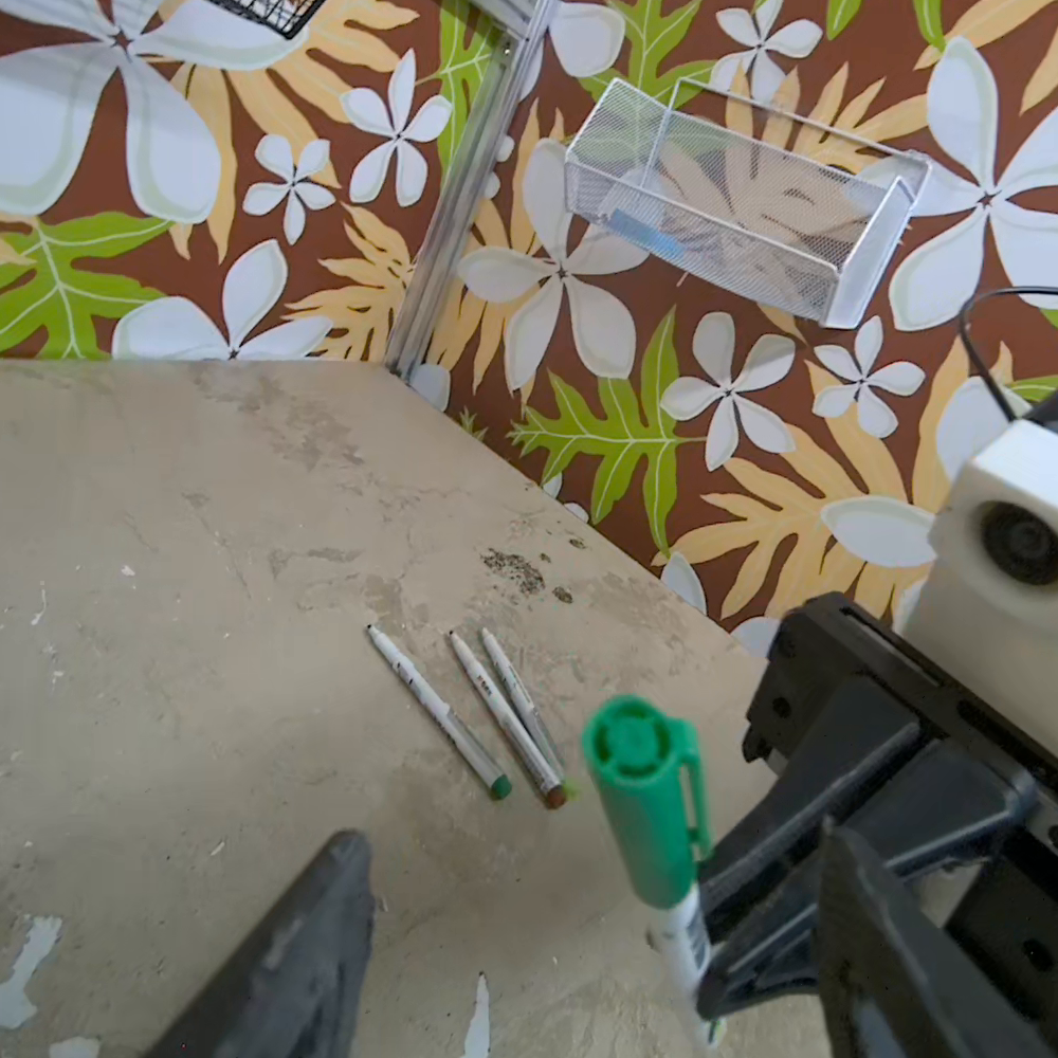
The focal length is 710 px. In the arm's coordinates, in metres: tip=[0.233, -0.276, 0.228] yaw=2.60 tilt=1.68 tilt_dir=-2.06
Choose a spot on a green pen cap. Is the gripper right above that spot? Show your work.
Green pen cap: pixel (637, 746)
Going straight down, the gripper lands at: (588, 884)
Gap right in the image ≈ -0.002 m
Gap up in the image ≈ 0.003 m
Image right, in the arm's axes = (cos(yaw), sin(yaw)) = (cos(2.60), sin(2.60)) = (-0.857, 0.516)
Image up, in the arm's axes = (-sin(yaw), cos(yaw)) = (-0.516, -0.857)
Move = gap right × image right + gap up × image up = -0.002 × (-0.857, 0.516) + 0.003 × (-0.516, -0.857) = (0.000, -0.004) m
New position = tip + move = (0.233, -0.276) + (0.000, -0.004) = (0.233, -0.280) m
Distance to move = √(0.000² + (-0.004)²) = 0.004 m
Lined up (within 0.02 m)? 0.004 < 0.02, so yes
